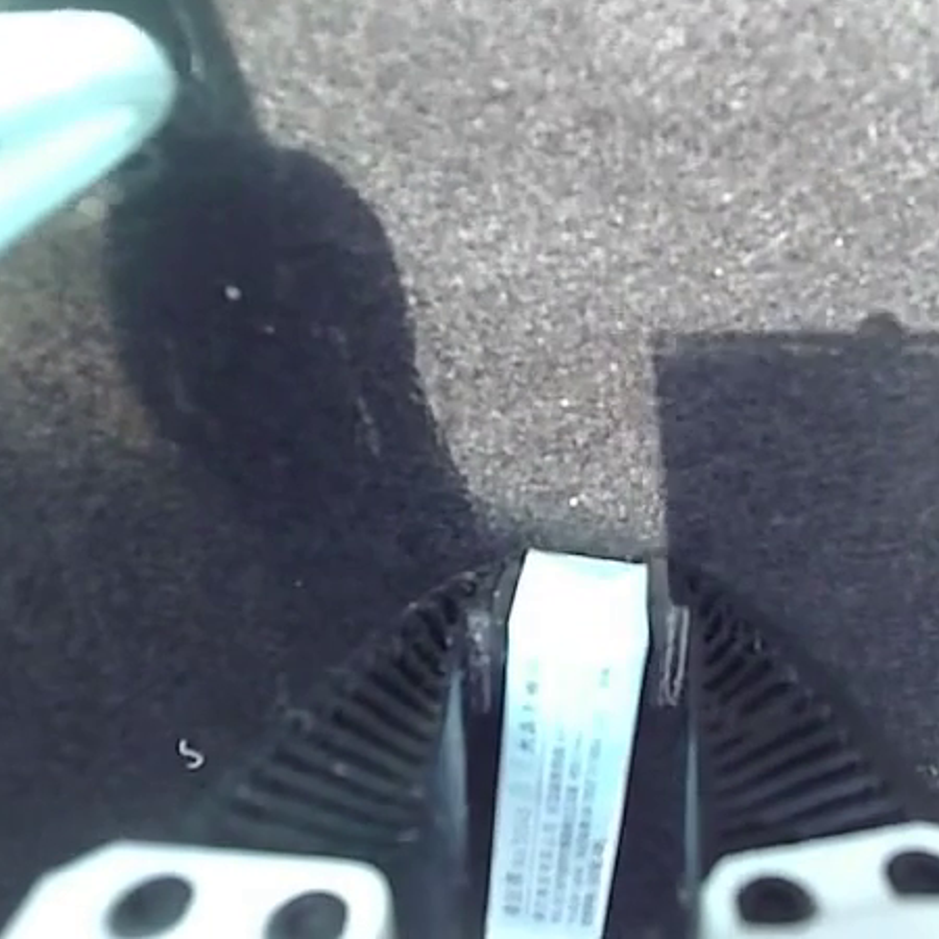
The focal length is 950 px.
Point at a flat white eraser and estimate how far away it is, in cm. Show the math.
Pixel: (564, 731)
Edge pixels: (500, 743), (631, 752)
Span in the image = √((631 − 500)² + (752 − 743)²) = 131 px
True span ≈ 1.6 cm
Distance from the camera = focal length × true span / span in the image = 950 × 1.6 / 131 = 11.6 cm
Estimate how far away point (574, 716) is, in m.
0.111
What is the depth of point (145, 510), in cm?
12.1
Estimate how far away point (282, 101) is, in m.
0.098
